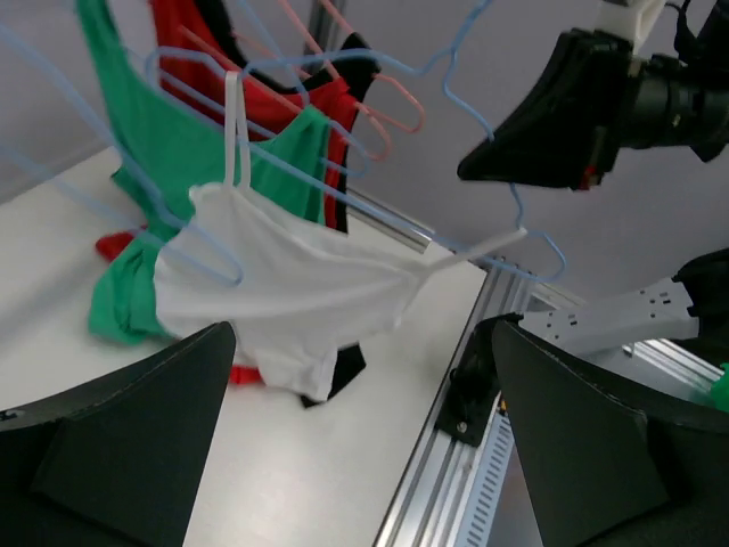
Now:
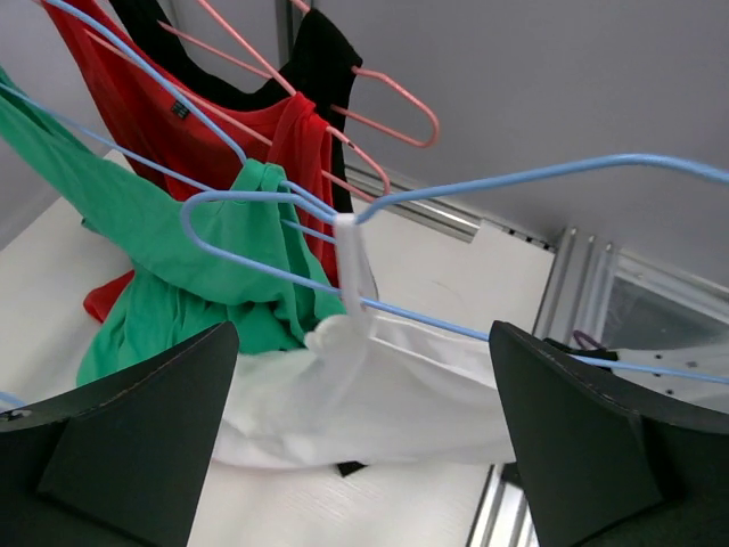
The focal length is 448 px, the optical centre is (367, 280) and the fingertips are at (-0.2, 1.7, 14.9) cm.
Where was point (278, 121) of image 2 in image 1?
[318, 99]
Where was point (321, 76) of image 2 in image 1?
[350, 76]
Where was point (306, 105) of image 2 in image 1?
[344, 86]
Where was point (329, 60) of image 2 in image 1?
[359, 64]
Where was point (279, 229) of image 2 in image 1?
[314, 159]
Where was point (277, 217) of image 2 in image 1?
[316, 147]
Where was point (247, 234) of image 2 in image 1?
[290, 158]
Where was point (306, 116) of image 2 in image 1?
[342, 94]
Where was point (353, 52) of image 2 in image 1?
[376, 62]
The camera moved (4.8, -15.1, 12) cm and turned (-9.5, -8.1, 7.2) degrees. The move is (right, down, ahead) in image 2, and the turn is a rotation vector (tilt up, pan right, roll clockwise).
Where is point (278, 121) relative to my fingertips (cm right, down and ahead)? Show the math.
Same point in image 1: (318, 99)
Lens distortion: small
Without the rotation = (318, 99) rotated by (9.5, 8.1, -7.2) degrees = (351, 12)
Shift in y = 12 − 121 = -109 px
Pixels from centre = 12 − 280 = -268 px
Depth = (focal length × move down − pixels from centre × move ahead) / shift = (448 × (-15.1) − (-268) × 12) / (-109) = (-6764.8 − (-3216)) / (-109) = -3548.8 / (-109) = 32.6 cm
Right of the camera = (x − centre x) × depth / focal length = (278 − 367) × 32.6 / 448 = -6.5 cm
Down from the camera = (y − centre y) × depth / focal length = (121 − 280) × 32.6 / 448 = -11.6 cm
Offset = (right, down, depth) − fingertips = (-6.5, -11.6, 32.6) − (-0.2, 1.7, 14.9) = (-6.3, -13.3, 17.7) cm
Would closing now pinch that exact spot? no
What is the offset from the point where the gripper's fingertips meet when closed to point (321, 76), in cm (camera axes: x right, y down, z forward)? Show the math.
Same point in image 1: (350, 76)
Lens distortion: small
Without the rotation = (350, 76) rotated by (9.5, 8.1, -7.2) degrees = (382, -22)
Shift in y = -22 − 76 = -98 px
Pixels from centre = -22 − 280 = -302 px
Depth = (focal length × move down − pixels from centre × move ahead) / shift = (448 × (-15.1) − (-302) × 12) / (-98) = (-6764.8 − (-3624)) / (-98) = -3140.8 / (-98) = 32.0 cm
Right of the camera = (x − centre x) × depth / focal length = (321 − 367) × 32.0 / 448 = -3.3 cm
Down from the camera = (y − centre y) × depth / focal length = (76 − 280) × 32.0 / 448 = -14.6 cm
Offset = (right, down, depth) − fingertips = (-3.3, -14.6, 32.0) − (-0.2, 1.7, 14.9) = (-3.1, -16.3, 17.1) cm
Would closing now pinch that exact spot? no
